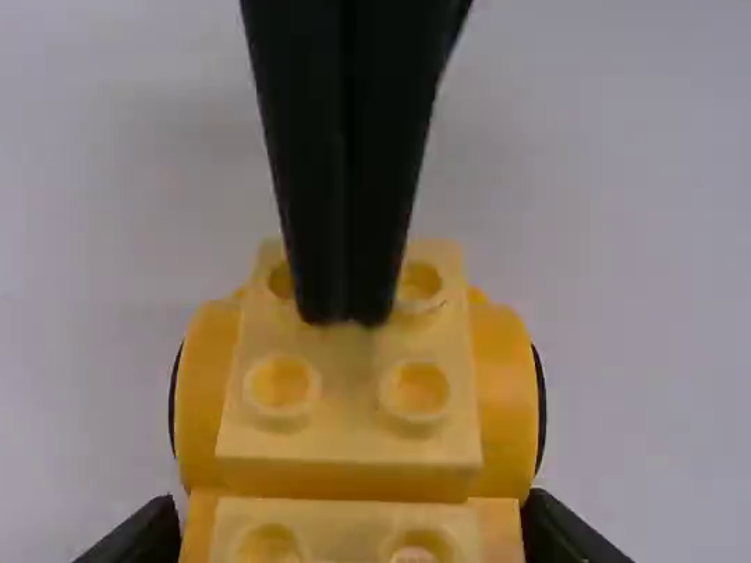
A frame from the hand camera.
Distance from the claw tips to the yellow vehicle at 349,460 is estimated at 3.7 cm.
